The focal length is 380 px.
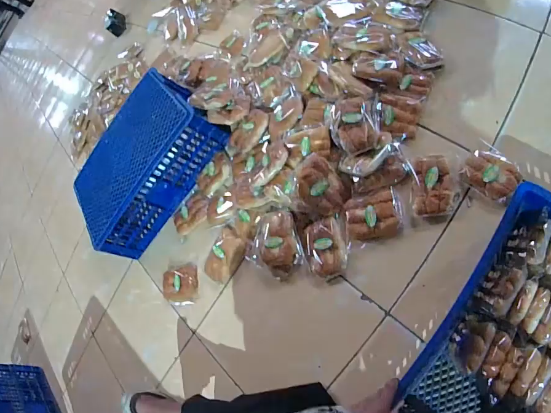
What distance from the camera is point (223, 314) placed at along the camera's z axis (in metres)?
1.024

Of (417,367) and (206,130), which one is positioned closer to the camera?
(417,367)

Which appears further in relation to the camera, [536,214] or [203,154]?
[203,154]

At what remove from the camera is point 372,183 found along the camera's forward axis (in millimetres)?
869

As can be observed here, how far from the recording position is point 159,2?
1.840 m

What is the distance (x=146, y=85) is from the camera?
1.227 metres

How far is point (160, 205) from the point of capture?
3.914ft

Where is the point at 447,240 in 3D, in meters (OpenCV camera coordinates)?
(0.376, 0.072, 0.763)

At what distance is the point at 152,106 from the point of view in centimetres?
113.7

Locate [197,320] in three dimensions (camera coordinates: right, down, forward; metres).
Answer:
(-0.231, 0.339, 1.075)

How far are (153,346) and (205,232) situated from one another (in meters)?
0.437

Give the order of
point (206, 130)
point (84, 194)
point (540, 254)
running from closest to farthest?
1. point (540, 254)
2. point (206, 130)
3. point (84, 194)

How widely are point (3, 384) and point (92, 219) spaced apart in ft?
3.670

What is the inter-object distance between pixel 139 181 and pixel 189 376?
0.622 m

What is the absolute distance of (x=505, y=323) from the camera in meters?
0.547

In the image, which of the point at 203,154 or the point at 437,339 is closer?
the point at 437,339

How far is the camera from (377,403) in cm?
54.4

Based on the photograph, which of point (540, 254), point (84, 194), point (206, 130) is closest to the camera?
point (540, 254)

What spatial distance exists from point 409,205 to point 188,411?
706 mm

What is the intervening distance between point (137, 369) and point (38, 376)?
83.8 centimetres

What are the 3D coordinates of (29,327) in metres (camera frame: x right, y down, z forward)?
(-1.418, 0.704, 1.778)

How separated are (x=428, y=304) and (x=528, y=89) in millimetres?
572

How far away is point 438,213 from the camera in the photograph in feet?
2.529
